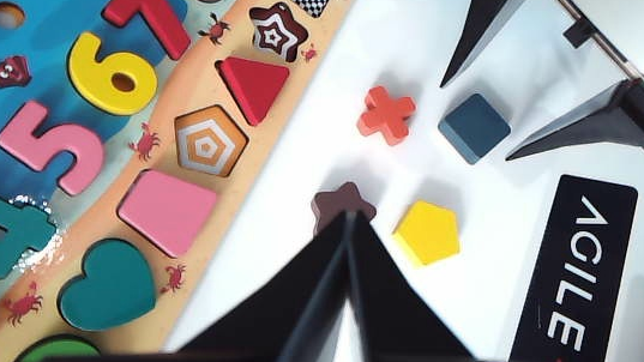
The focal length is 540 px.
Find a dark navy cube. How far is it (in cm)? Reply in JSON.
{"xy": [474, 127], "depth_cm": 32.8}
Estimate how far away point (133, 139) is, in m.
0.24
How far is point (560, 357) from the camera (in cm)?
33.0
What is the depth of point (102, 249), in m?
0.22
